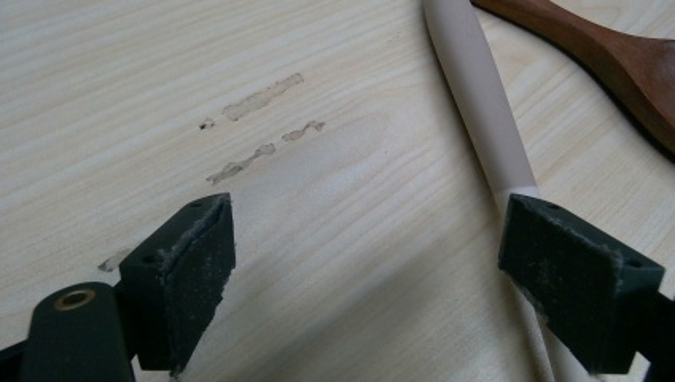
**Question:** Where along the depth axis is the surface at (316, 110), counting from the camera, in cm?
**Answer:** 14.9 centimetres

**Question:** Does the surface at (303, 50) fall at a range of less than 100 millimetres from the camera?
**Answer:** No

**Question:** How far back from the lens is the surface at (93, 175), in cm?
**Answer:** 12.9 centimetres

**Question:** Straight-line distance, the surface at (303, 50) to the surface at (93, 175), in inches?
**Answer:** 4.1 inches

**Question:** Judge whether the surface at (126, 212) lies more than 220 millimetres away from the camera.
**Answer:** No

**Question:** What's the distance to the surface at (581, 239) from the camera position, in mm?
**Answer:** 70 millimetres

